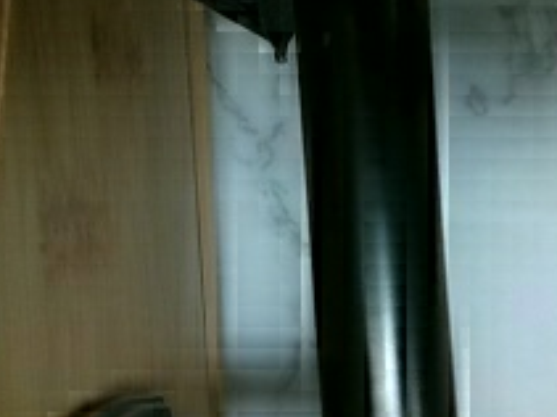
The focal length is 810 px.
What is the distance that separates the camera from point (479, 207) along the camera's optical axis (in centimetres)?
20.5

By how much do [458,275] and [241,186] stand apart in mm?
61

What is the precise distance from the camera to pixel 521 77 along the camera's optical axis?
0.203m

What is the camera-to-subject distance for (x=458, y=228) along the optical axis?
8.13 inches

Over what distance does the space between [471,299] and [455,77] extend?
0.057 meters

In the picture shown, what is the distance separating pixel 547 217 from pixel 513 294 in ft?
0.069

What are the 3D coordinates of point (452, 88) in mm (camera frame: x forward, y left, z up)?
(207, -45, 31)

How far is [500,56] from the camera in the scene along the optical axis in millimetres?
204

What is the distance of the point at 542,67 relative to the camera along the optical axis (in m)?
0.201

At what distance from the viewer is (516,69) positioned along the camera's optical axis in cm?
20.3

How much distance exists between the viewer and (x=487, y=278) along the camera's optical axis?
0.205 meters

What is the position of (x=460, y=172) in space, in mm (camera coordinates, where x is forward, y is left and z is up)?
(206, -47, 9)

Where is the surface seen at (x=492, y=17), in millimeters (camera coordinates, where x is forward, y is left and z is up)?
(204, -54, 49)

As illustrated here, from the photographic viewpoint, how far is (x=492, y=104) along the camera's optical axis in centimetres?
20.4

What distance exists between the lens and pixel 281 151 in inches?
8.41

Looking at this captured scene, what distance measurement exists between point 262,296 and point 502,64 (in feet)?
0.281

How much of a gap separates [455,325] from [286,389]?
0.154ft

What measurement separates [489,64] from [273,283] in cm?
7.9
